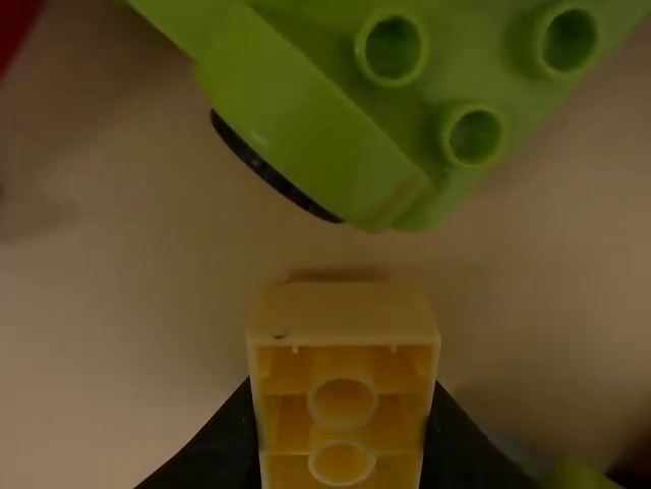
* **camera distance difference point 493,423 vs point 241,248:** 3 centimetres
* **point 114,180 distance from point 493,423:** 11 centimetres
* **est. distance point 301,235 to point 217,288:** 2 centimetres
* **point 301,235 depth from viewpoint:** 8 centimetres
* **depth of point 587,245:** 9 centimetres
